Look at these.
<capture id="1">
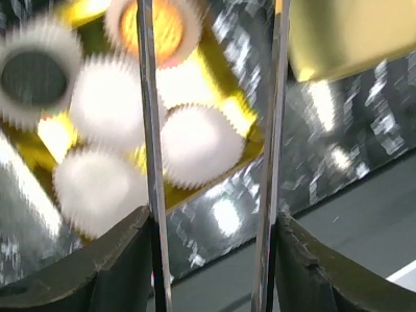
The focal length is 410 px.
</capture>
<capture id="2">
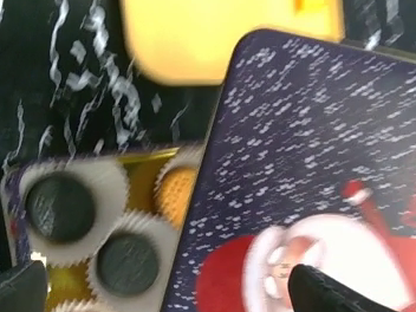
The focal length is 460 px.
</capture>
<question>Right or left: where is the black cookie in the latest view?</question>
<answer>Left</answer>
